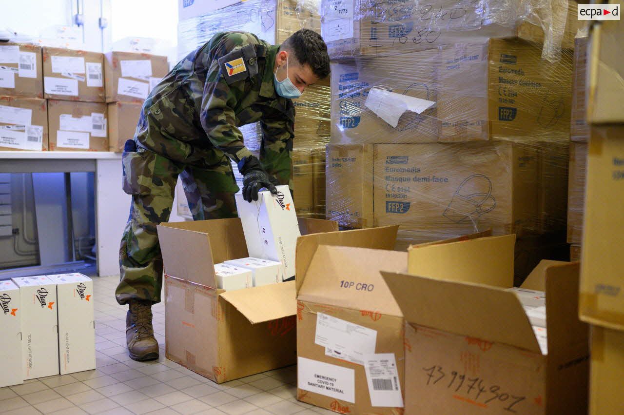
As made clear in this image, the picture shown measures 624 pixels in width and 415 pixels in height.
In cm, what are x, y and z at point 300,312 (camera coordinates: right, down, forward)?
(-3, 32, 172)

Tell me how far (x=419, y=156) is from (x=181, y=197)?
1.62 m

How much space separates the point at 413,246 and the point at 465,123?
68 centimetres

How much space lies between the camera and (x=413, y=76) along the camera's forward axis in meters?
2.09

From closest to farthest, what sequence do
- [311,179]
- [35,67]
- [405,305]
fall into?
1. [405,305]
2. [311,179]
3. [35,67]

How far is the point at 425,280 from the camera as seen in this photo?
4.14 feet

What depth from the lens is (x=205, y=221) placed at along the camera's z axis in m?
2.30

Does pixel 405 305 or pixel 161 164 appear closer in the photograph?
pixel 405 305

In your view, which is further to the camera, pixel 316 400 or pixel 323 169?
pixel 323 169

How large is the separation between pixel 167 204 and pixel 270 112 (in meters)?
0.55

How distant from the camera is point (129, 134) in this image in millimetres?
3797

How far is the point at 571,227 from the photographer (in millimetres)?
1796

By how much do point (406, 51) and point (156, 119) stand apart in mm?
995

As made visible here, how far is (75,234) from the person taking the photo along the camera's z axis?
416cm

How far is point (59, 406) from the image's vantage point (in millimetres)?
1750

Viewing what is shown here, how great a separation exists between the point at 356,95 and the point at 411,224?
57cm

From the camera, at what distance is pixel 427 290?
1286mm

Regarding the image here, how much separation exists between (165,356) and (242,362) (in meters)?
0.43

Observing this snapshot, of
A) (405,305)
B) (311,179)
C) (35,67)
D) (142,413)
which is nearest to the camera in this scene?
(405,305)

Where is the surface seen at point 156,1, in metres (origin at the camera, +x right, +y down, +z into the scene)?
(-1.36, -1.81, 5.00)

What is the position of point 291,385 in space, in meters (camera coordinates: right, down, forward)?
(-0.07, 0.59, 1.89)

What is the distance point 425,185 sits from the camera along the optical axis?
6.88 ft

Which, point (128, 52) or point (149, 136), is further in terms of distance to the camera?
point (128, 52)
